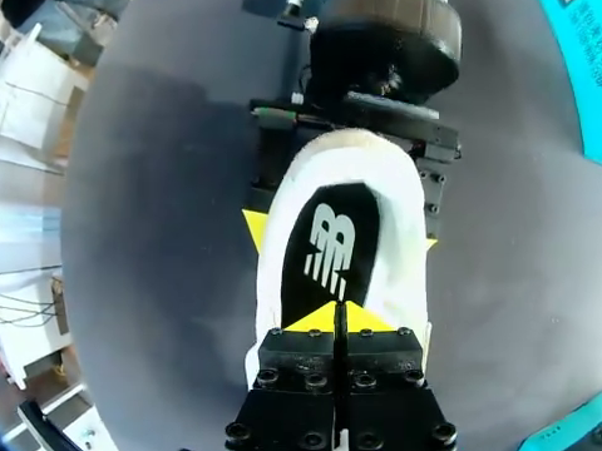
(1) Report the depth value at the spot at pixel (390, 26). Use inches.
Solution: 2.8 in.
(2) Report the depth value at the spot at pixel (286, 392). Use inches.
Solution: 2.7 in.
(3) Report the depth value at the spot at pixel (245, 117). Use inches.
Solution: 8.2 in.
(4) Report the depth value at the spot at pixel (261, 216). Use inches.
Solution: 6.0 in.
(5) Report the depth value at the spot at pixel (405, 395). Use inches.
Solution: 2.4 in.
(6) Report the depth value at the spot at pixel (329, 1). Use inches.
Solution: 3.3 in.
